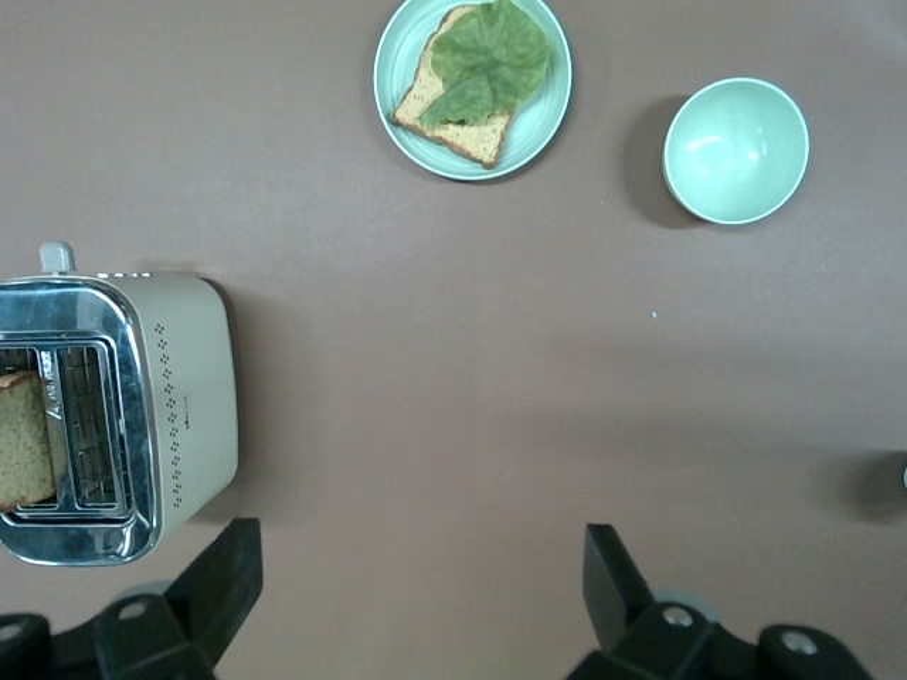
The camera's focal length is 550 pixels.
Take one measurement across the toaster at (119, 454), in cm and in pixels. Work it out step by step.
Real size ≈ 25.8 cm
Edges: (119, 274), (119, 563)
Size in the image = 563 - 274 = 289 px
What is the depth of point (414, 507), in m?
0.639
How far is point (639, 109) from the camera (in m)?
0.563
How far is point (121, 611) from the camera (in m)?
0.103
